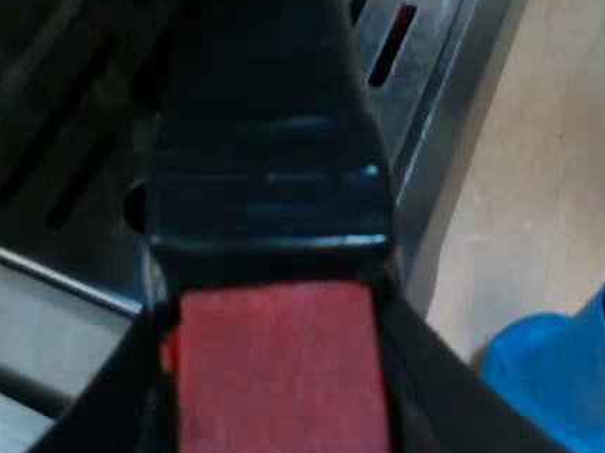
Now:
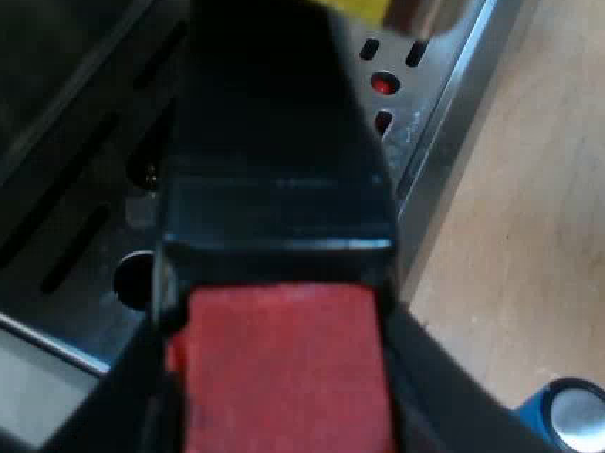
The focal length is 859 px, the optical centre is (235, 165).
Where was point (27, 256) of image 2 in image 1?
[31, 190]
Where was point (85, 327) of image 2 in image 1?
[98, 259]
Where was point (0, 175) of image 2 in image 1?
out of view
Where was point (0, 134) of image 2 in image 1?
out of view
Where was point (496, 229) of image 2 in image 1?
[546, 126]
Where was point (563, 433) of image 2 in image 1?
out of view
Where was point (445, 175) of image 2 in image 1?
[482, 67]
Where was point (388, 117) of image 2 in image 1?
[412, 10]
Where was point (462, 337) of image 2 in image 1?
[515, 243]
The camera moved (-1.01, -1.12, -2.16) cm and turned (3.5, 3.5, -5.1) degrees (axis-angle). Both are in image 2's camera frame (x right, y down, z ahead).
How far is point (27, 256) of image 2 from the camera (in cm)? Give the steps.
Same point in image 1: (31, 190)
Lens distortion: small
With the camera's turn undone = (31, 190) rotated by (-3.5, -3.5, 5.1) degrees = (-30, 222)
Parallax in x = -30 − 27 = -57 px
Pixels from centre = -30 − 235 = -265 px
Depth = (focal length × move right − pixels from centre × move ahead) ÷ parallax = (859 × (-1.01) − (-265) × (-2.16)) ÷ (-57) = (-867.59 − 572.4) ÷ (-57) = -1439.99 ÷ (-57) = 25.3 cm
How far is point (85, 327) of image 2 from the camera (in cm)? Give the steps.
Same point in image 1: (98, 259)
Lens distortion: small
With the camera's turn undone = (98, 259) rotated by (-3.5, -3.5, 5.1) degrees = (32, 299)
Parallax in x = 32 − 85 = -53 px
Pixels from centre = 32 − 235 = -203 px
Depth = (focal length × move right − pixels from centre × move ahead) ÷ parallax = (859 × (-1.01) − (-203) × (-2.16)) ÷ (-53) = (-867.59 − 438.48) ÷ (-53) = -1306.07 ÷ (-53) = 24.6 cm
